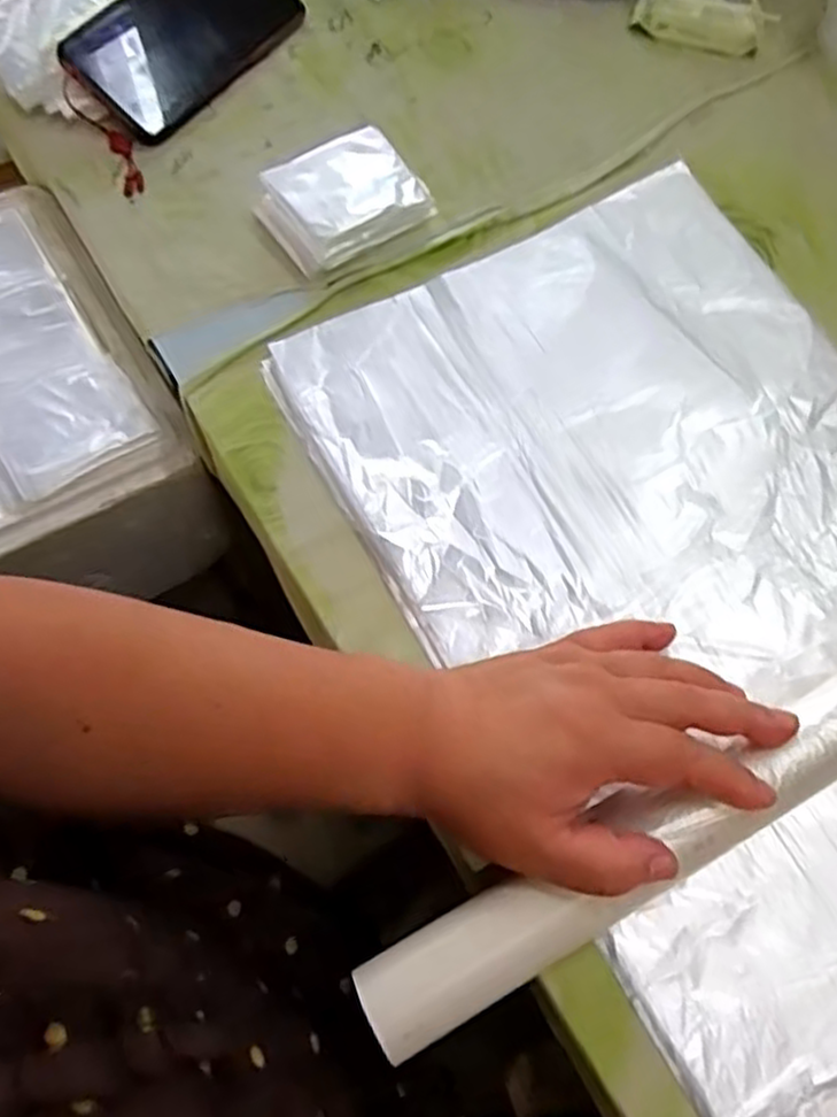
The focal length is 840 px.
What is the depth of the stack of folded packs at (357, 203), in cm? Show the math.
Edge pixels: (269, 234), (403, 160)
Real span ≈ 9.4 cm
Apparent span = √((403 - 269)² + (234 - 160)²) = 153 px
Depth = focal length · real span / apparent span = 840 · 9.4 / 153 = 51.6 cm
